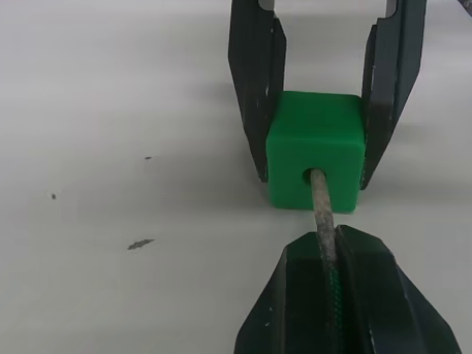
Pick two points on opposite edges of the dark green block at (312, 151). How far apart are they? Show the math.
Actual span ~ 2.9 cm
Edges: (266, 148), (365, 155)
Span in the image = sqrt((365 - 266)**2 + (155 - 148)**2) = 99 px
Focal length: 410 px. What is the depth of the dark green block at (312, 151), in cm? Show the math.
Depth = focal length * actual span / span in the image = 410 * 2.9 / 99 = 12.0 cm
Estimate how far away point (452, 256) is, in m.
0.124
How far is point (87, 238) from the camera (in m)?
0.127
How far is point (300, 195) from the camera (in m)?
0.131
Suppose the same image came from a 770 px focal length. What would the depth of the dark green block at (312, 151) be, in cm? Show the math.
Depth = focal length * actual span / span in the image = 770 * 2.9 / 99 = 22.6 cm
